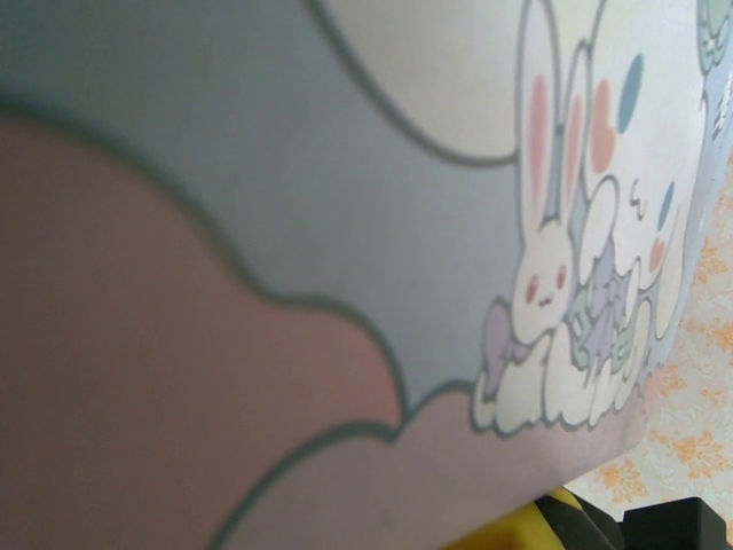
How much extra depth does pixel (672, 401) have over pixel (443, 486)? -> By about 46.8 centimeters.
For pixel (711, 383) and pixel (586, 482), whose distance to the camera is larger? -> I think pixel (586, 482).
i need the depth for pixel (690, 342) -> Looks like 51.6 centimeters.
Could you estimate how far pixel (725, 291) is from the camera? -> 49.7 centimeters, roughly.
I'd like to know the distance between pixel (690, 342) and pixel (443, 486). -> Somewhere around 59.0 centimeters.
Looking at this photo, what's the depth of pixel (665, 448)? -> Looks like 53.2 centimeters.
